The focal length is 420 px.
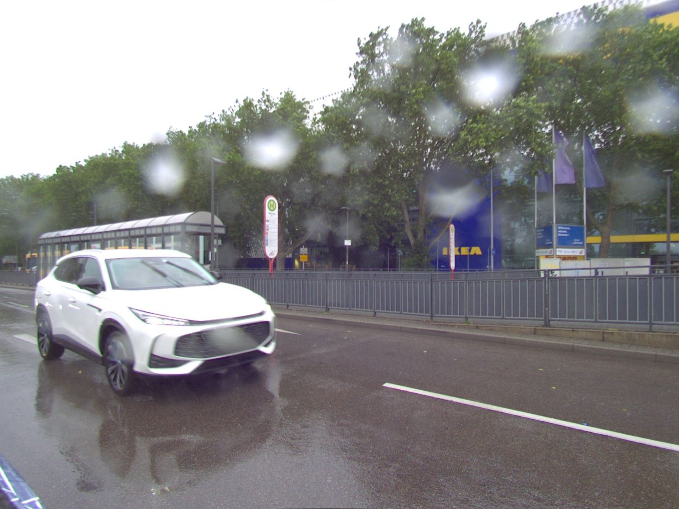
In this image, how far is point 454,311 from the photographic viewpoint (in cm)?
832

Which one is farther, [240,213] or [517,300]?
[240,213]

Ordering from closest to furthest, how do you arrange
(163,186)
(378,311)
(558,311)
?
(558,311) → (378,311) → (163,186)

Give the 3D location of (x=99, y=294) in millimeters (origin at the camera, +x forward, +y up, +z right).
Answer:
(5191, -477, -2973)

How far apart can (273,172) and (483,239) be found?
31421mm

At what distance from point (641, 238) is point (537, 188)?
72.7ft

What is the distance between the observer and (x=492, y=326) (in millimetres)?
7623

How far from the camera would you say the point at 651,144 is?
27838 millimetres

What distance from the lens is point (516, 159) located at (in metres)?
28.2

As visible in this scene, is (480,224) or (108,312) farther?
(480,224)

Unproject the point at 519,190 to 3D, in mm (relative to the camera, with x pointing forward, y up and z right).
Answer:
(36118, 5276, 15208)

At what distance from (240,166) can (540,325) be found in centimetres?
3743

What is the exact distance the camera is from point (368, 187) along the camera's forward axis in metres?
31.4

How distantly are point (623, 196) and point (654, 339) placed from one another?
3729cm

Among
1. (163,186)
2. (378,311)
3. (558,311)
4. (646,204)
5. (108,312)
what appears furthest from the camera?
(163,186)

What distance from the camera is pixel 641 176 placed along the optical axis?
30241 millimetres

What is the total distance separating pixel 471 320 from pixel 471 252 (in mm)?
53058

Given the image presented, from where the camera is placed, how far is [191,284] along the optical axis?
621 centimetres

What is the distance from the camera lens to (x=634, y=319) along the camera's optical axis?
6451mm

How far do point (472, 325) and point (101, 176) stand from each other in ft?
199

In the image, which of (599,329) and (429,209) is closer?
(599,329)

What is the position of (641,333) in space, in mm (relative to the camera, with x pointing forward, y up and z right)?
(6323, -1129, 4453)

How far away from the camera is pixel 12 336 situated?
837 cm
